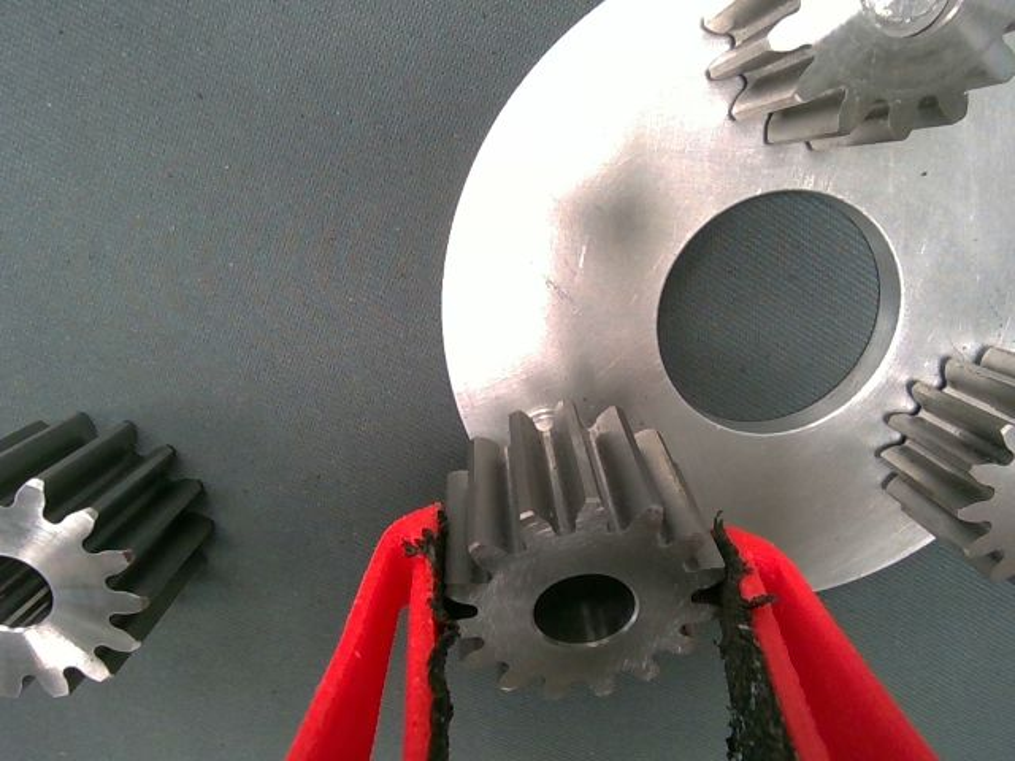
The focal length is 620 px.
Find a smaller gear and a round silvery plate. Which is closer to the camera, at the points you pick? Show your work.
Smaller gear: pixel (579, 581), depth ≈ 9.4 cm
Round silvery plate: pixel (570, 286), depth ≈ 12.6 cm
Compare the depths: 9.4 < 12.6
Closer to the camera: smaller gear
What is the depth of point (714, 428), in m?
0.137
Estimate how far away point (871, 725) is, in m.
0.065
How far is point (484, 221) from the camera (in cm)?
12.1
